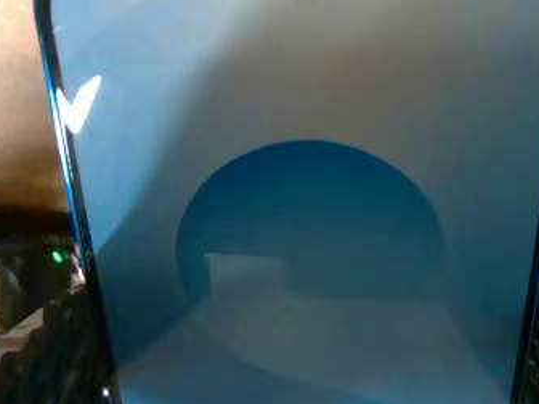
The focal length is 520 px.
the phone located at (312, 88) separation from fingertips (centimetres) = 4.5
